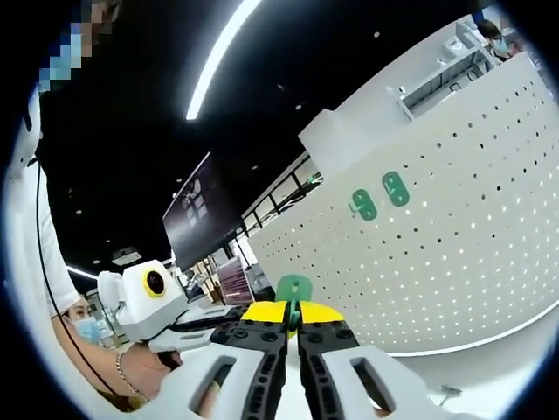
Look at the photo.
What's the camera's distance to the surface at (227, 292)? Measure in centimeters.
Looks like 87.2cm.
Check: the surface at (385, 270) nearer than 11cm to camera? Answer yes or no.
No.
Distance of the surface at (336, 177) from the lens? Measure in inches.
I'd say 10.2in.
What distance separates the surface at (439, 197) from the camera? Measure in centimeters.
That's 16.5cm.
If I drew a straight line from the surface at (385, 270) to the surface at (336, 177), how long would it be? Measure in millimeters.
My estimate is 157mm.
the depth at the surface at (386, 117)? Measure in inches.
Roughly 82.9in from the viewpoint.
